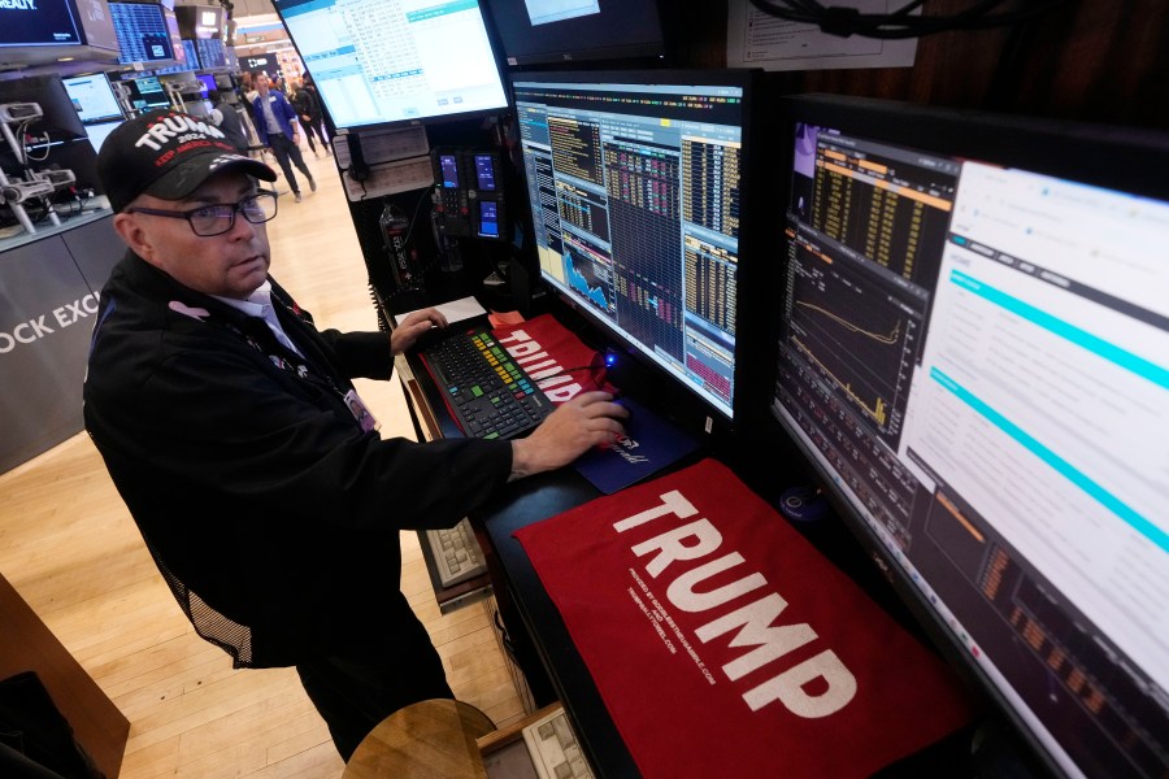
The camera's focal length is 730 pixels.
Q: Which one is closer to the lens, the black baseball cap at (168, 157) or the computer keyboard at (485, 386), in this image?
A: the black baseball cap
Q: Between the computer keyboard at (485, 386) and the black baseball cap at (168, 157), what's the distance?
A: 52.6 cm
